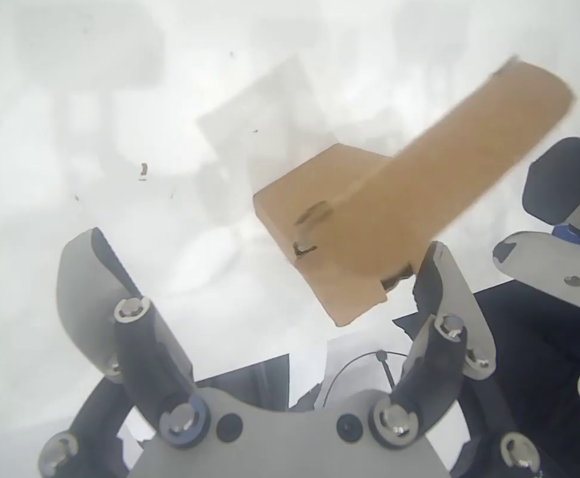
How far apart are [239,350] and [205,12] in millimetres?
272

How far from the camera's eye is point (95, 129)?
162 mm

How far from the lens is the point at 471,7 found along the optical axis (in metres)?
0.204

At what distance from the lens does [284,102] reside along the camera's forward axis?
0.192m

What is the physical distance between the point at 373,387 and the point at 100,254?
6.604ft

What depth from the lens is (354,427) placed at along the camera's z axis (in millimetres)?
59

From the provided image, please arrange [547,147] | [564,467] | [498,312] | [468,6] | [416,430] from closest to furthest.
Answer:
[416,430], [468,6], [547,147], [564,467], [498,312]

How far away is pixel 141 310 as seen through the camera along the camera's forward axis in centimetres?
8.1

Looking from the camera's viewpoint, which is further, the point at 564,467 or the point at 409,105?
the point at 564,467

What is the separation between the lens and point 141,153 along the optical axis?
0.176 m

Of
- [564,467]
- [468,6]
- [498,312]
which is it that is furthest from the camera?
[498,312]

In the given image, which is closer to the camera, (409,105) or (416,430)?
(416,430)

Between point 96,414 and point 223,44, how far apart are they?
0.616 feet

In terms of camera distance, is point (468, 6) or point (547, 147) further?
point (547, 147)

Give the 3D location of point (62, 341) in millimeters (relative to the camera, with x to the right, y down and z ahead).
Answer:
(-174, 78, 212)

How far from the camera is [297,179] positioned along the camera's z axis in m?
0.202

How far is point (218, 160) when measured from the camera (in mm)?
195

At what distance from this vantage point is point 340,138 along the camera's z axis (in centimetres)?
21.8

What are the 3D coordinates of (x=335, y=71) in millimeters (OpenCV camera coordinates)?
(32, -118, 194)

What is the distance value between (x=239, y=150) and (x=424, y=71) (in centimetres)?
16.0

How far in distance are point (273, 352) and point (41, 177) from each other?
9.72 inches

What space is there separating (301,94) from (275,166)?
5.3 centimetres

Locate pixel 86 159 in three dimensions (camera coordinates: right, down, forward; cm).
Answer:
(-12.3, -4.8, 16.7)
